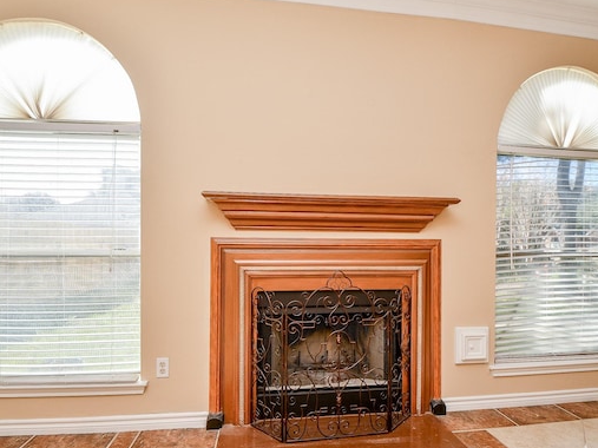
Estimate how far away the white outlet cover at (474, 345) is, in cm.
223.6
